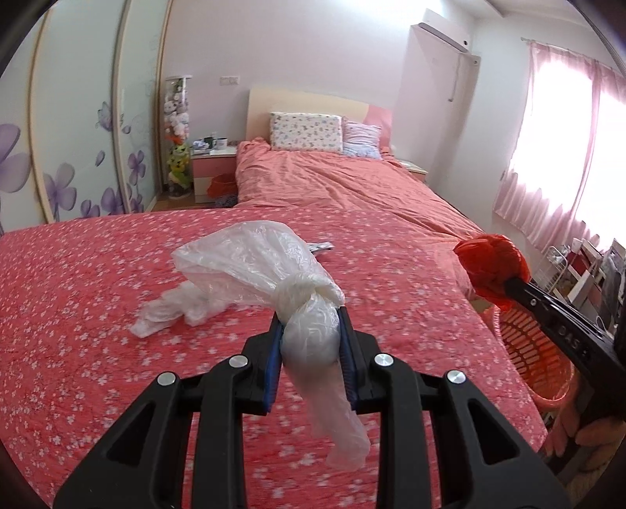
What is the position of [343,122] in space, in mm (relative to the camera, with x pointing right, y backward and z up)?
(311, -2103, 1312)

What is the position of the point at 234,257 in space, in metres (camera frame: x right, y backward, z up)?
(-0.045, -0.136, 0.000)

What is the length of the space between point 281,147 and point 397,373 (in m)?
2.13

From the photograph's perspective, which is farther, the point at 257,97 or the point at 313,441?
the point at 257,97

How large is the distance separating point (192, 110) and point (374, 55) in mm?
1939

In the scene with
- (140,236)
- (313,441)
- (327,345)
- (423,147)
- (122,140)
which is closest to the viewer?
(327,345)

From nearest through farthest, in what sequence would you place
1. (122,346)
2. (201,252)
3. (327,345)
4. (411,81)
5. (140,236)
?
(327,345)
(201,252)
(122,346)
(140,236)
(411,81)

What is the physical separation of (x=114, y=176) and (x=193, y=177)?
0.87 meters

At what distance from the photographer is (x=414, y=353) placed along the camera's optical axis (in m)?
0.26

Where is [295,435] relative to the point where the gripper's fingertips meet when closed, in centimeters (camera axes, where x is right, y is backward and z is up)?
(-1.5, -3.9, -12.3)

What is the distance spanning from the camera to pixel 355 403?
0.06 m

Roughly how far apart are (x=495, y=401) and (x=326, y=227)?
41.2cm

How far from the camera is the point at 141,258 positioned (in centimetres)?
31.1

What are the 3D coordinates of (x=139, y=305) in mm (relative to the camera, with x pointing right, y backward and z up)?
(-219, -245, -62)

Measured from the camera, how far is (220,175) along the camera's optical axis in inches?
74.73

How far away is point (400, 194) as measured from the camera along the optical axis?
1.53m

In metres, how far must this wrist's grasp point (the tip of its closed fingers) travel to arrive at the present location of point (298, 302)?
0.02

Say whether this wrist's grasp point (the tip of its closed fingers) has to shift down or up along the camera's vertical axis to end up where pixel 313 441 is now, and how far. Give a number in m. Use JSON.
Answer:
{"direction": "down", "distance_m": 0.128}

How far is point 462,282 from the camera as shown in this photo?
79.7 cm

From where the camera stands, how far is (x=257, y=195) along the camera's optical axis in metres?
1.20

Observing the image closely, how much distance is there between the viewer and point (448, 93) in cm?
222.4

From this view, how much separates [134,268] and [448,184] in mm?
3493

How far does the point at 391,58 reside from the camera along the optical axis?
1872 mm

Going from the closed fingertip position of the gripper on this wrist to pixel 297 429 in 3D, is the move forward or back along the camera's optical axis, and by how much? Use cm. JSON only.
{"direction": "forward", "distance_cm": 4.4}

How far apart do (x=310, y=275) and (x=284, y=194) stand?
1.14 m

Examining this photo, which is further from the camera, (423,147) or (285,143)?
(423,147)

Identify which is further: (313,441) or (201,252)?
(313,441)
